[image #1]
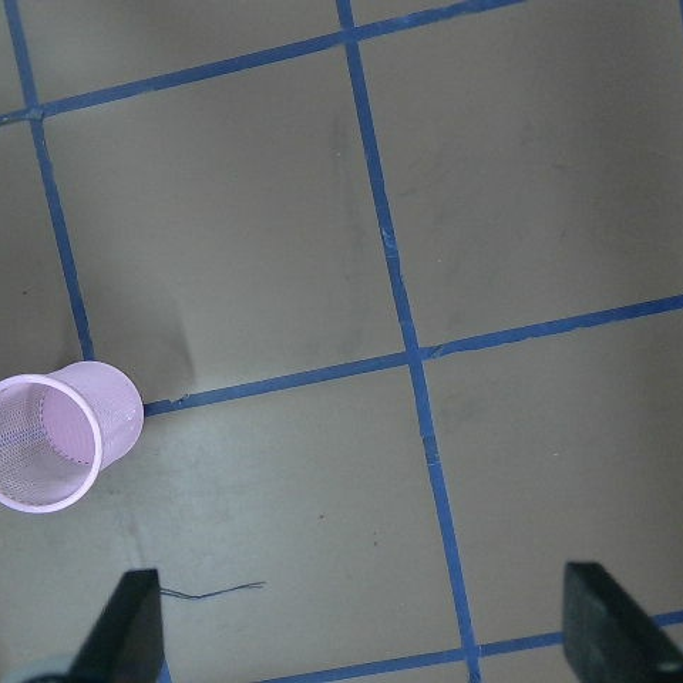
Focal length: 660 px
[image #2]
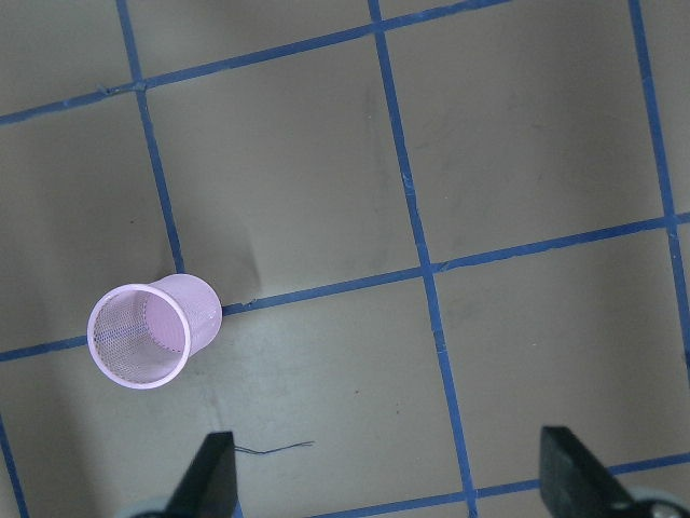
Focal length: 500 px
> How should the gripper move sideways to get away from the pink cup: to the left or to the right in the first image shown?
right
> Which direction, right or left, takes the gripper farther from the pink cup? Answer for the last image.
right
